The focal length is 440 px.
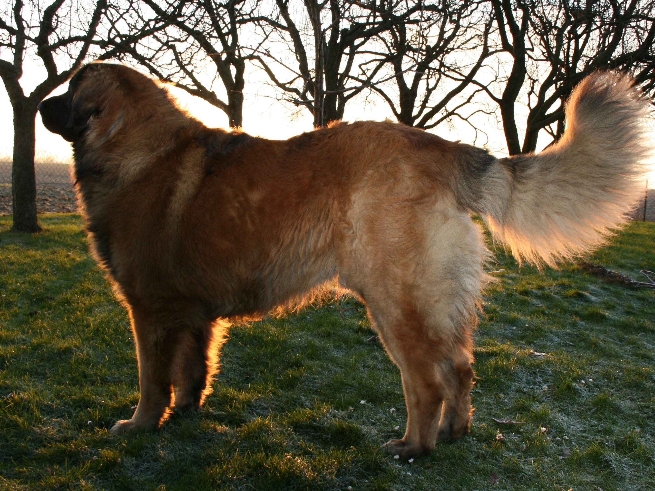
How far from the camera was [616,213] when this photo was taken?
84.3 inches

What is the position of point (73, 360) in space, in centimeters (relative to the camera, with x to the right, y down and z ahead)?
(-179, 81, 315)

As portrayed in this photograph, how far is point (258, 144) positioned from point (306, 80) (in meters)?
3.64

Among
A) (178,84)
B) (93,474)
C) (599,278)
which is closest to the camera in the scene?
(93,474)

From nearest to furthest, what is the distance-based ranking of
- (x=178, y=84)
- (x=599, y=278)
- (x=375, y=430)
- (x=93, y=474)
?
(x=93, y=474), (x=375, y=430), (x=599, y=278), (x=178, y=84)

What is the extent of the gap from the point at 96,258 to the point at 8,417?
96cm

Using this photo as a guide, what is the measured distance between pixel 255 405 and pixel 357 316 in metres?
1.92

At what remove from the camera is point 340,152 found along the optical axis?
7.46 feet

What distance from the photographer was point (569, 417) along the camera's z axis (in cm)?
277

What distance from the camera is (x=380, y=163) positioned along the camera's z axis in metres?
2.19

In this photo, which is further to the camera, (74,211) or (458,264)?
(74,211)

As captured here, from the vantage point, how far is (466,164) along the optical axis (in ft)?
7.32

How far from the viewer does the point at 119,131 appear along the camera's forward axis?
8.42 ft

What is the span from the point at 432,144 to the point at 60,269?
4.98m

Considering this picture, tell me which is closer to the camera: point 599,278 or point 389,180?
point 389,180

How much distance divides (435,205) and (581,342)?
290cm

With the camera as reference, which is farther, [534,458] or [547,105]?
[547,105]

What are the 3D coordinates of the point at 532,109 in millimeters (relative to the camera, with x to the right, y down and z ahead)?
(4960, -3289, 10479)

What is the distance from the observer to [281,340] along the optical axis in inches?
147

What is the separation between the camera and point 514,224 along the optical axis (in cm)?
222

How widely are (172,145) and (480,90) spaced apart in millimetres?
10744

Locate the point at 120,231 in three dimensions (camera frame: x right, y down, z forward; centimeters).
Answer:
(-113, -8, 242)

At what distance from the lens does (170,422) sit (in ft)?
8.41
